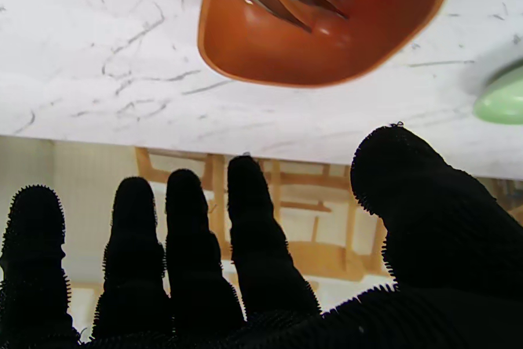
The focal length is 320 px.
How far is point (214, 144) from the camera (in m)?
0.419
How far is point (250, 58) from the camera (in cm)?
17.8
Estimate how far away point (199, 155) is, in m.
0.545
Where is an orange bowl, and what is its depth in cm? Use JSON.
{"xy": [255, 48], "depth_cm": 17.7}
